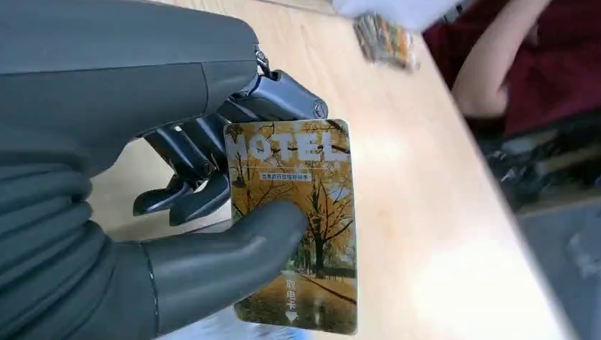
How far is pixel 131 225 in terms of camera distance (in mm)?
162

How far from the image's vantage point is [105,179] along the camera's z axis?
0.532 ft

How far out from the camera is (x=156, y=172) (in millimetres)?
179

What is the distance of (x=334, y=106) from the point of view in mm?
296

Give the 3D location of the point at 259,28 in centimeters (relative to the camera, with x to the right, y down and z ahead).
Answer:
(-3.5, -12.2, 27.0)

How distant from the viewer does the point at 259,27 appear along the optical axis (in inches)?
10.63

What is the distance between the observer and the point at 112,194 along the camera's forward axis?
16.2 cm

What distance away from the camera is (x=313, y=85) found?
0.949 feet

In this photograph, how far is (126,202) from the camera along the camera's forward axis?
0.541ft

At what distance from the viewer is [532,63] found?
539 mm
